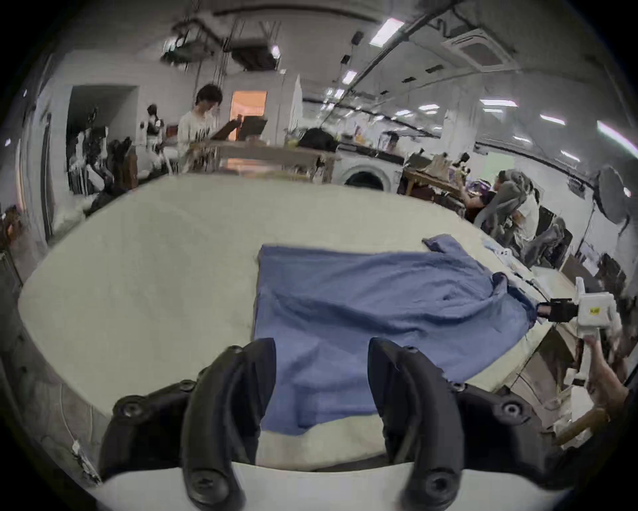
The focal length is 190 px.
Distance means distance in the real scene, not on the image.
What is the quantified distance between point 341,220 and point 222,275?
1.365 feet

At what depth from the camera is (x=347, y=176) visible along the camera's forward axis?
1381mm

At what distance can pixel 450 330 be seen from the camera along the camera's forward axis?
25.9 cm

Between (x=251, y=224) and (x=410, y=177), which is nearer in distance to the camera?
(x=251, y=224)

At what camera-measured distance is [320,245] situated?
0.447 m

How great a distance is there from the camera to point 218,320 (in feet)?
0.744

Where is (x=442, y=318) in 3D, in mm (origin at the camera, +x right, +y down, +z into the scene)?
(212, 107, 271)

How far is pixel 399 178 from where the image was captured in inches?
55.56

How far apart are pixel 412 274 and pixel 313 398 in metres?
0.318

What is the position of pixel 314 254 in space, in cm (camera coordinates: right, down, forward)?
(-1.0, -0.5, 39.1)

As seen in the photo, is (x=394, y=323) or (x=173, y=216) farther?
(x=173, y=216)

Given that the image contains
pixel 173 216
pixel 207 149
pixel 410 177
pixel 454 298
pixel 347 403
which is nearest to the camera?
pixel 347 403

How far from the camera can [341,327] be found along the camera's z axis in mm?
247

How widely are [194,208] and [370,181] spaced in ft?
4.240

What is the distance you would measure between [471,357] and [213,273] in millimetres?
463

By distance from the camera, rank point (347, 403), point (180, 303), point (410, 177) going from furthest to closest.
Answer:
point (410, 177) > point (180, 303) > point (347, 403)

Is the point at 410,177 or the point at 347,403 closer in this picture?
the point at 347,403

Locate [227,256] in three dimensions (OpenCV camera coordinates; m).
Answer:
(-0.184, 0.000, 0.350)

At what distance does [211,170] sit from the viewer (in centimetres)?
124.3

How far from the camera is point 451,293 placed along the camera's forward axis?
1.128ft

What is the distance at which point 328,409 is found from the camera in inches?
6.41

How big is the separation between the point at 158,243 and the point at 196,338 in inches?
11.76

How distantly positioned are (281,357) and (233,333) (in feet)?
0.235
